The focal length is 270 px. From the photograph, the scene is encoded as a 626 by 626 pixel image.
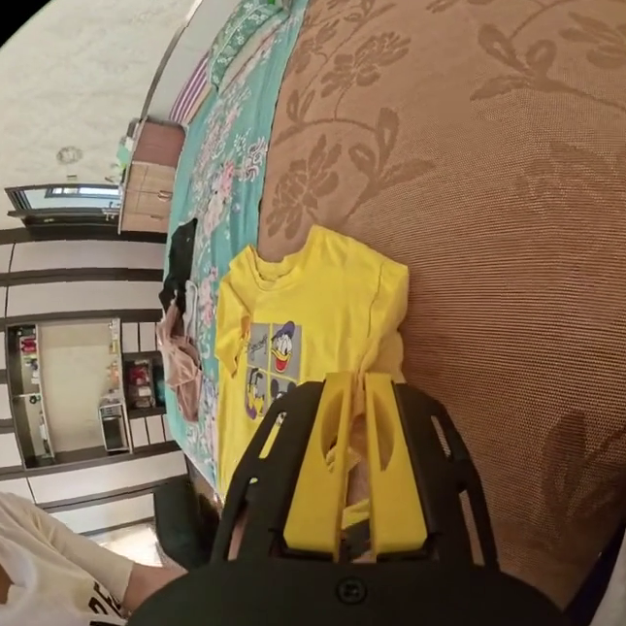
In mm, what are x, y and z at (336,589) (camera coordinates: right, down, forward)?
(3, 51, 34)

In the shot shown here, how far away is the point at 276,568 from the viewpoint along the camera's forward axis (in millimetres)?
39

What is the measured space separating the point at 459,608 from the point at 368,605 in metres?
0.018

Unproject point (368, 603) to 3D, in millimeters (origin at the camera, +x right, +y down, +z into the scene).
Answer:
(8, 52, 31)

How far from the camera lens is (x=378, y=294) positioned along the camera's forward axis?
0.249m

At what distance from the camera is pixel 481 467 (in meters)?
0.157

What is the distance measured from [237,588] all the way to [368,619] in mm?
27

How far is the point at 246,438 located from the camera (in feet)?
1.375

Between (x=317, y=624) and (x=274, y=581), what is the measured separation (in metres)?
0.012

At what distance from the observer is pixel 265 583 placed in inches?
1.42

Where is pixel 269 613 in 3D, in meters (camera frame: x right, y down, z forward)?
(-0.011, 0.053, 0.030)

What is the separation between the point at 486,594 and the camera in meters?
0.026

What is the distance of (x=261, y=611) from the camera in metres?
0.030

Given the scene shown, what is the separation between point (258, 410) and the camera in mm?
393

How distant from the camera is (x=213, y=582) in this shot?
3.6cm
